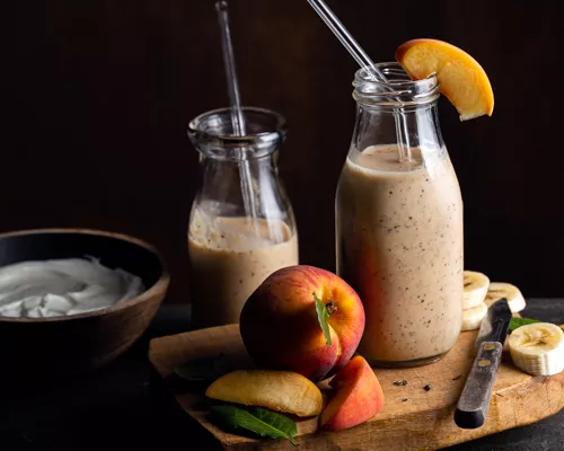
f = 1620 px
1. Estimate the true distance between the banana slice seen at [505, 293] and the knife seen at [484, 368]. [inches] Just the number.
5.6
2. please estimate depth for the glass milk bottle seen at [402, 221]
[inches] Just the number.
34.1
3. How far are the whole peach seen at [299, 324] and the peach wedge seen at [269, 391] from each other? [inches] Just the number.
1.5
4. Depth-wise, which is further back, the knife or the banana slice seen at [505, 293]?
banana slice
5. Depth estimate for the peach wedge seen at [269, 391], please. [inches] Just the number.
33.0
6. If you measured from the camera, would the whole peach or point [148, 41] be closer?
whole peach
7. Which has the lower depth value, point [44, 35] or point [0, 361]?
point [0, 361]
